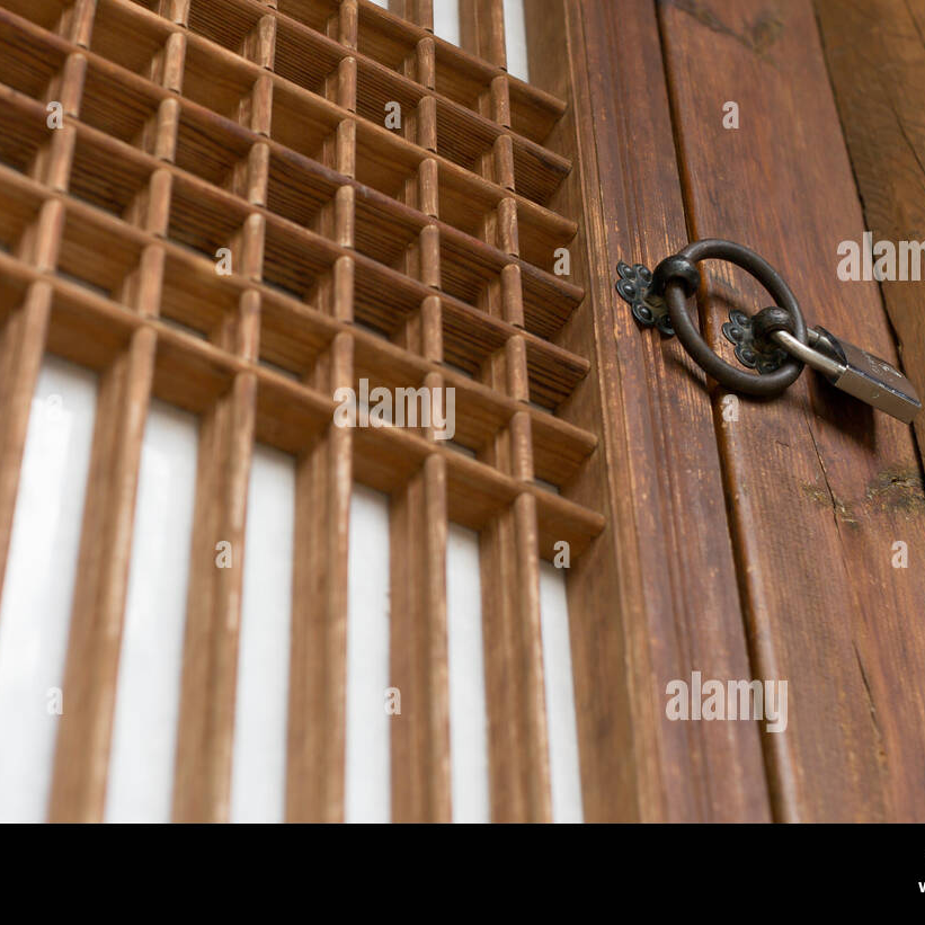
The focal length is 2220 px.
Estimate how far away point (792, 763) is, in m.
0.758
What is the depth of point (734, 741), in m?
0.756
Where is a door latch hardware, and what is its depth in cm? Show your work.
Location: (761, 332)
Opposite edges: (620, 265), (922, 406)
Apparent span = sqrt((922 - 620)^2 + (406 - 265)^2) = 333 px
True span ≈ 13.0 cm
Distance = focal length * true span / apparent span = 2220 * 13.0 / 333 = 86.7 cm
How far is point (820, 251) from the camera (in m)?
0.962
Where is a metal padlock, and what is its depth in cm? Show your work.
Location: (854, 371)
Opposite edges: (776, 329), (921, 407)
Apparent span = sqrt((921 - 776)^2 + (407 - 329)^2) = 165 px
True span ≈ 6.4 cm
Distance = focal length * true span / apparent span = 2220 * 6.4 / 165 = 86.1 cm
